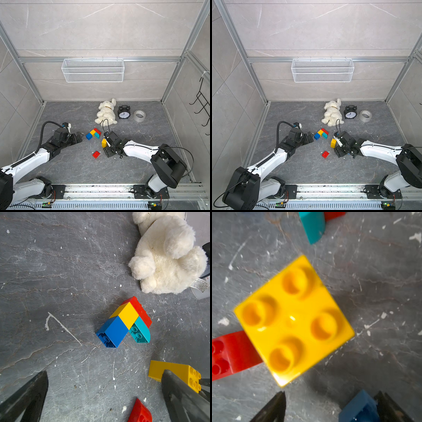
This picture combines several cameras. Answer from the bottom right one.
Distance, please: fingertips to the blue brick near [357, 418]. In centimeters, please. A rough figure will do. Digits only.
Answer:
2
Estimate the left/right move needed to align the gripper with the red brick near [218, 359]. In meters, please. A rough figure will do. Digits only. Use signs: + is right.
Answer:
-0.10
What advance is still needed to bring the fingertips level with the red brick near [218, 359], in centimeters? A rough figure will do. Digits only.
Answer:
2
